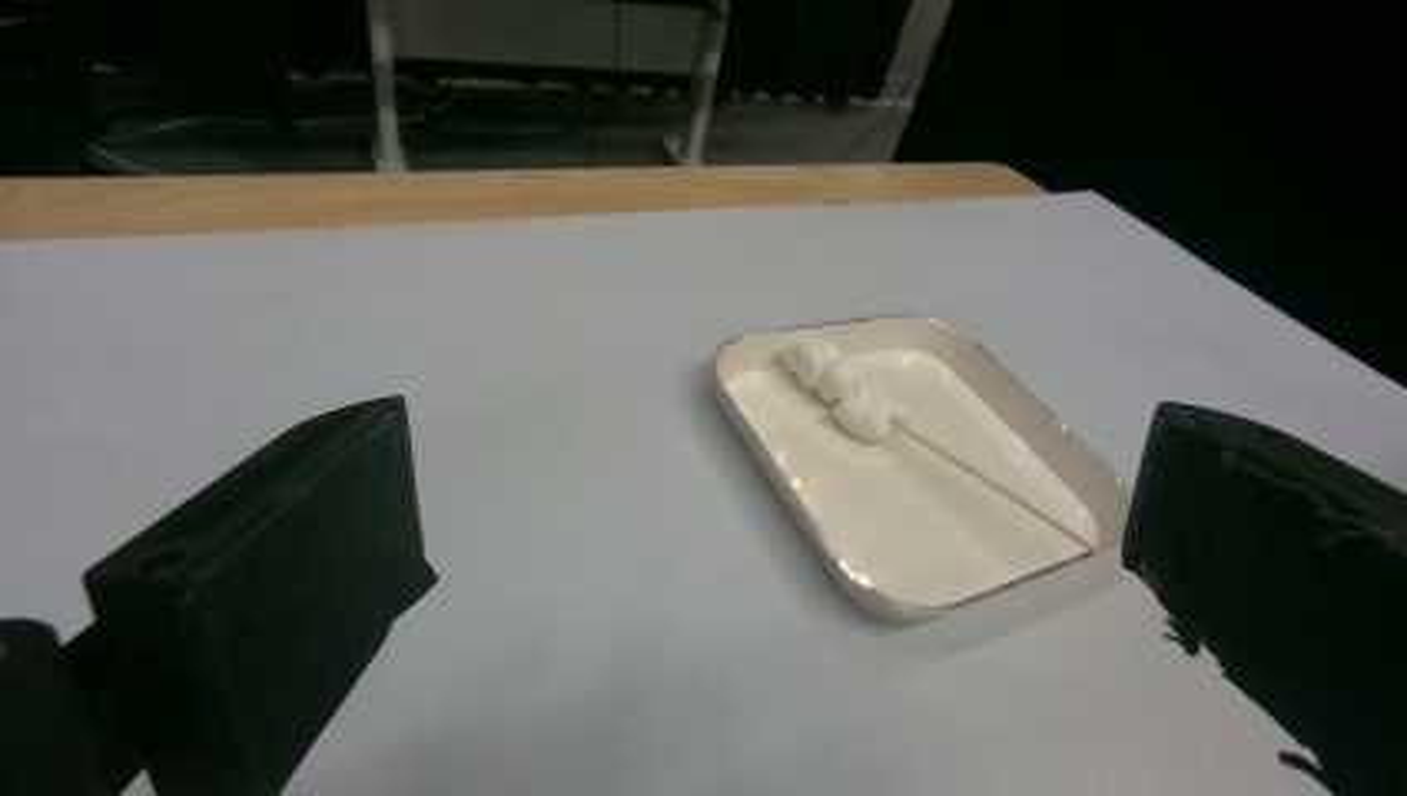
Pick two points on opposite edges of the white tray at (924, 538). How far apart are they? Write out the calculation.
Actual size ≈ 14.5 cm
Opposite edges: (841, 323), (1011, 580)
Apparent size = √((1011 − 841)² + (580 − 323)²) = 308 px
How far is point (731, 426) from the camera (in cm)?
30.5
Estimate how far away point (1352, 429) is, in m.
0.415
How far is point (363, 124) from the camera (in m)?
1.790
